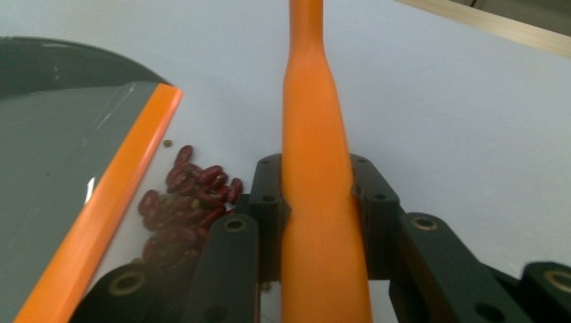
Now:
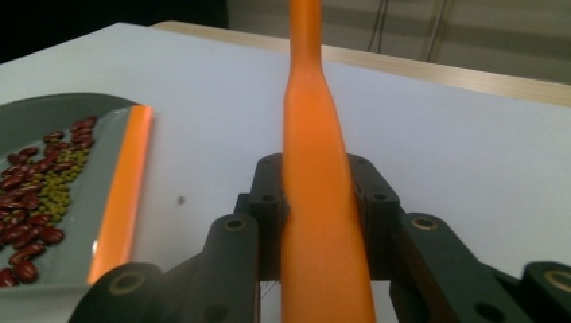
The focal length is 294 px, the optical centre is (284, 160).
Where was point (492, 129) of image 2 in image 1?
[552, 94]
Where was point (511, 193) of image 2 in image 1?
[563, 162]
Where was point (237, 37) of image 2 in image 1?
out of view
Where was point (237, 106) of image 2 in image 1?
[280, 33]
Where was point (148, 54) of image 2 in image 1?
out of view
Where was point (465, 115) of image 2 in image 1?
[525, 75]
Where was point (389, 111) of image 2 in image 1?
[443, 59]
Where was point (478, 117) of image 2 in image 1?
[539, 79]
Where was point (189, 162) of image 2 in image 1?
[229, 85]
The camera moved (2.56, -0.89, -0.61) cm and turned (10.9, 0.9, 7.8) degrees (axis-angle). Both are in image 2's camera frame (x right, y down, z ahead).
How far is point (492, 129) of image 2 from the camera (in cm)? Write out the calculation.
Match in image 1: (552, 94)
Lens distortion: small
Without the rotation = (552, 94) rotated by (-10.9, -0.9, -7.8) degrees = (528, 118)
Parallax in x = 528 - 492 = 36 px
Pixels from centre = 528 - 284 = 244 px
Depth = (focal length * move right - pixels from centre * move ahead) / parallax = (294 * 2.56 - 244 * (-0.61)) / 36 = (752.64 - (-148.84)) / 36 = 901.48 / 36 = 25.0 cm
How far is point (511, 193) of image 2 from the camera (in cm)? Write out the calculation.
Match in image 1: (563, 162)
Lens distortion: small
Without the rotation = (563, 162) rotated by (-10.9, -0.9, -7.8) degrees = (558, 180)
Parallax in x = 558 - 511 = 47 px
Pixels from centre = 558 - 284 = 274 px
Depth = (focal length * move right - pixels from centre * move ahead) / parallax = (294 * 2.56 - 274 * (-0.61)) / 47 = (752.64 - (-167.14)) / 47 = 919.78 / 47 = 19.6 cm
